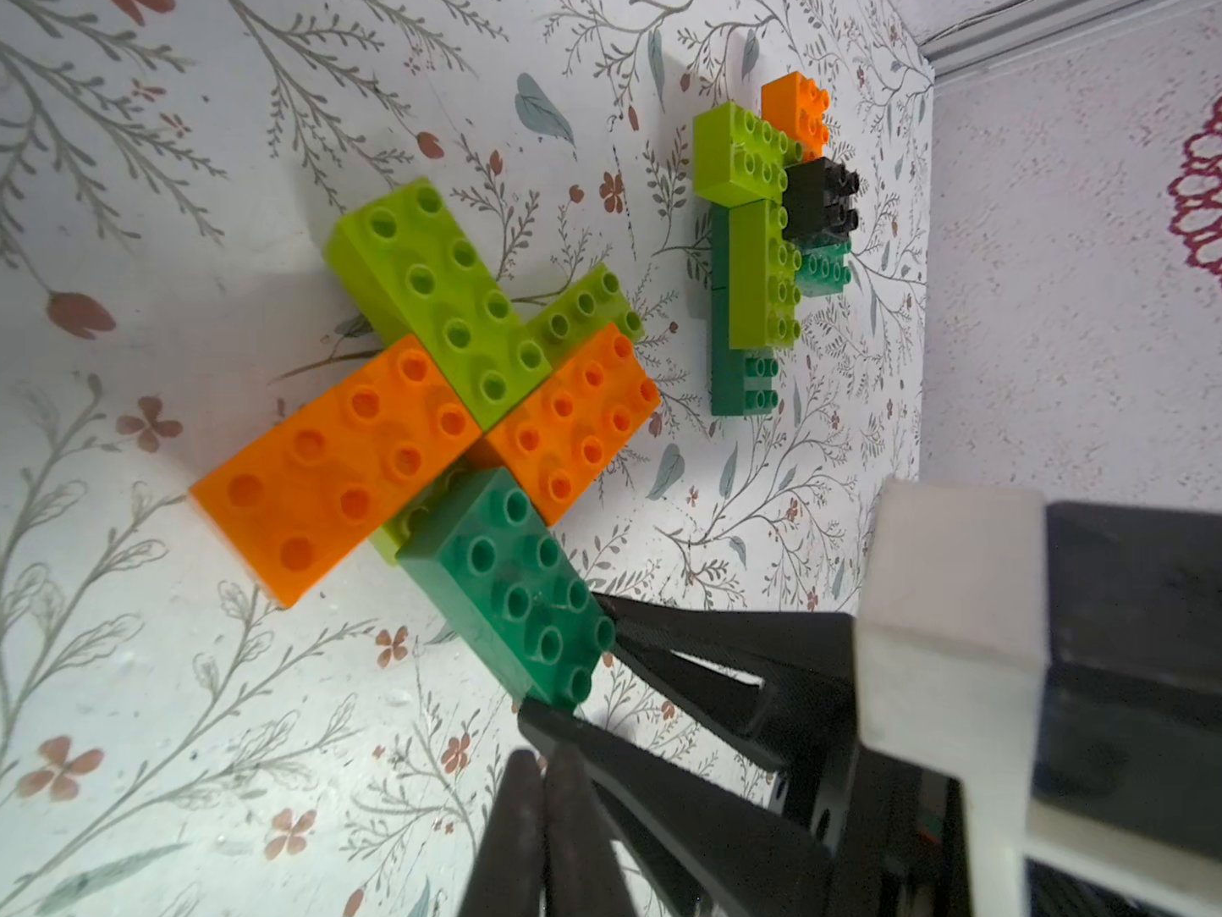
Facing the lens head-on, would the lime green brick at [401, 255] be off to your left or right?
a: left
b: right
b: right

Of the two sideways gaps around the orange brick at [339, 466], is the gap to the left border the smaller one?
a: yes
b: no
a: yes

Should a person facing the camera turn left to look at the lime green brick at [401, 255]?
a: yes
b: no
b: no

